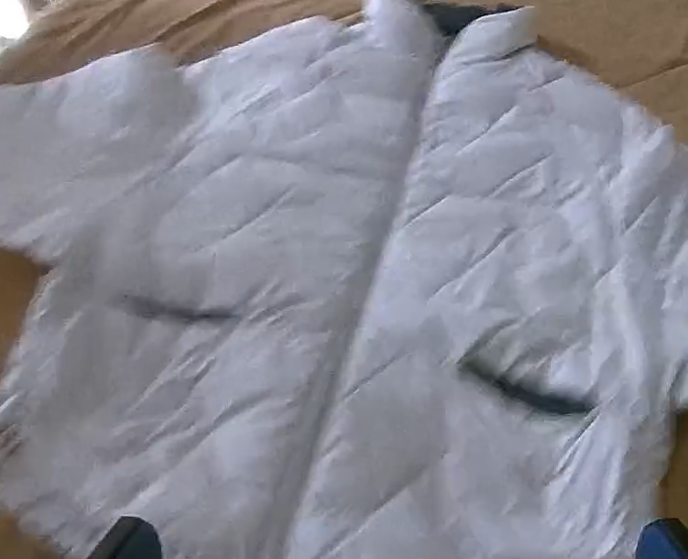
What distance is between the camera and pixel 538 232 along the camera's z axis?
0.490 m

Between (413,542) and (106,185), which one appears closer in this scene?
(413,542)

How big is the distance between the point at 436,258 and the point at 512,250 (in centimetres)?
6.8

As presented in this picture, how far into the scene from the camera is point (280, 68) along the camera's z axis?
24.11 inches

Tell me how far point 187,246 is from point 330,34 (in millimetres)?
326

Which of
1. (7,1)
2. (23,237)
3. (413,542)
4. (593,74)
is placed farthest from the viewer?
(7,1)

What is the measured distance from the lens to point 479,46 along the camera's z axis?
2.010 ft

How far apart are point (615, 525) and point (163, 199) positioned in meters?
0.476

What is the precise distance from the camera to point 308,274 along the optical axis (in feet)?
1.542

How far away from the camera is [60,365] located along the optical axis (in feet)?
1.386

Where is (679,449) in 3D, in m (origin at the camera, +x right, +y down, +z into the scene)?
(0.303, 0.147, 0.429)

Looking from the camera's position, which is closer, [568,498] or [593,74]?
[568,498]

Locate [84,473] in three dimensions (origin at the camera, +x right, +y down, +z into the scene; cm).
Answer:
(-20.0, 13.9, 37.7)

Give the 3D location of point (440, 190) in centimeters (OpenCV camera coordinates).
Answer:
(8.9, -8.5, 52.1)

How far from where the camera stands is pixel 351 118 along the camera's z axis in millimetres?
566

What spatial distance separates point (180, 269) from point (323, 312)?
0.433ft

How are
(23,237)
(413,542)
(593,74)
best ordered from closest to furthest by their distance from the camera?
(413,542)
(23,237)
(593,74)

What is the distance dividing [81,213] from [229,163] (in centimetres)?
15.3

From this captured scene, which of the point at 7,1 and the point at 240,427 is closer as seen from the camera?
the point at 240,427

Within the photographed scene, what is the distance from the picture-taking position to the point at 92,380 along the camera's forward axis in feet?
1.377

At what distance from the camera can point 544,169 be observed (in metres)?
0.526

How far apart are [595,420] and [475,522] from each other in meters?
0.121

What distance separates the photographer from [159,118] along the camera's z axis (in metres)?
0.583
